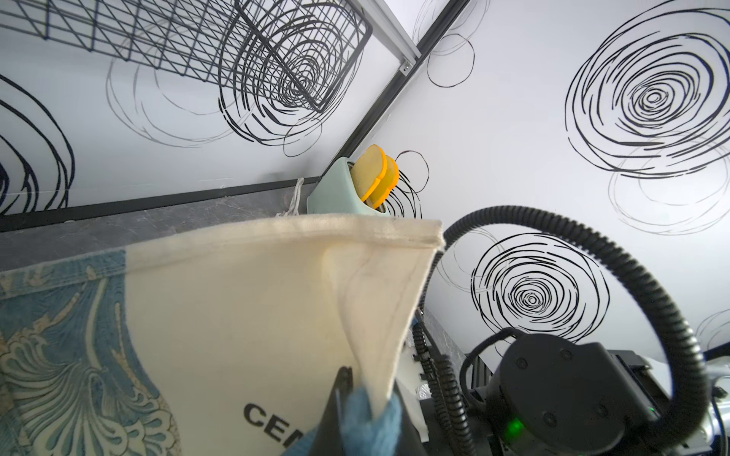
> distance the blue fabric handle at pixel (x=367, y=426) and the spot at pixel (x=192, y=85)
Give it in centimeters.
45.0 centimeters
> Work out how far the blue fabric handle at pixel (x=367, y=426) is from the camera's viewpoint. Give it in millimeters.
65 millimeters
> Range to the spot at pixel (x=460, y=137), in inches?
27.4 inches
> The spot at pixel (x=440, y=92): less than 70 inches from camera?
Yep
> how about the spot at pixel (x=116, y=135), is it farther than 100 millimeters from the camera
Yep
